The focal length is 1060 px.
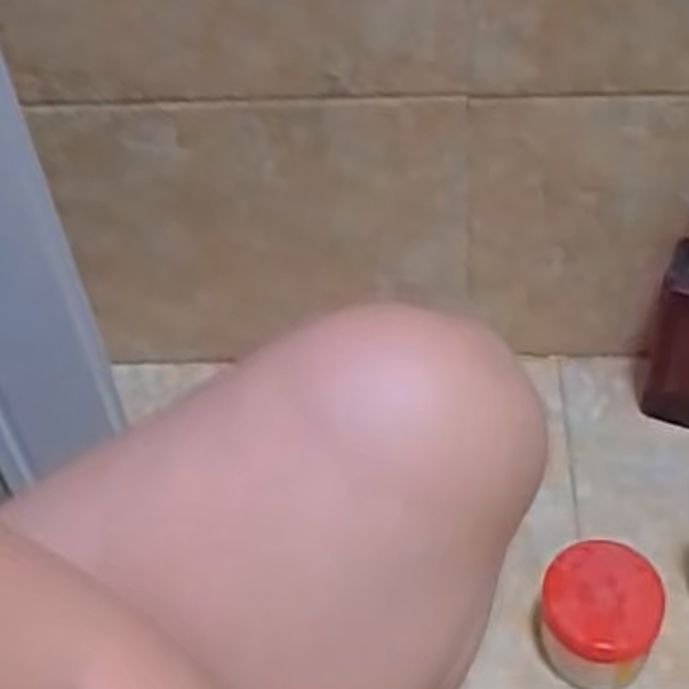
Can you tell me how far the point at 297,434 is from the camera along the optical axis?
33.1cm

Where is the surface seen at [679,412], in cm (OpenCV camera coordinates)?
(23.4, 4.8, 73.3)

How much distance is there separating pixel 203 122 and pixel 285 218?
0.089 metres

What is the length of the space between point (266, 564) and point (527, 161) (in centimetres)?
36.9

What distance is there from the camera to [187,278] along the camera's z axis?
70.0 cm

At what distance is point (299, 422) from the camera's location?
33.3cm

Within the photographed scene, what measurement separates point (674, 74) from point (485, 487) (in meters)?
0.336

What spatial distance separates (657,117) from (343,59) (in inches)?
7.52

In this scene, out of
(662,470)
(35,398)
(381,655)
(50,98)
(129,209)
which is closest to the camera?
(381,655)

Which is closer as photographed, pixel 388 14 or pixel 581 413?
pixel 388 14

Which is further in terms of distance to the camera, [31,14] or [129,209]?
[129,209]

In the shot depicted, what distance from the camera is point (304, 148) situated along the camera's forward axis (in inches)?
24.42

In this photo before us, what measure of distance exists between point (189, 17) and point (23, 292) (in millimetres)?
162

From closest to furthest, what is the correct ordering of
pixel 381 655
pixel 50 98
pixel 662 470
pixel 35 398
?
pixel 381 655, pixel 35 398, pixel 50 98, pixel 662 470

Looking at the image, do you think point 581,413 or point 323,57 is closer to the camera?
point 323,57

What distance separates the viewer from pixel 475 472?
33.3 centimetres

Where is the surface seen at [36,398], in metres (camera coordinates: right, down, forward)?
(-0.141, 0.023, 0.516)

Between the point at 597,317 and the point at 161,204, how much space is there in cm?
31.3

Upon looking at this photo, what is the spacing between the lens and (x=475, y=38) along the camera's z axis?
21.60 inches

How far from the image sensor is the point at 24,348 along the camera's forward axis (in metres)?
0.500

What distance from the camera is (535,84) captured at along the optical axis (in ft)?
1.906

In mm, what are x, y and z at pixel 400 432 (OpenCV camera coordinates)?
(17, 27, 329)

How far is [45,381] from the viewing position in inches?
20.19
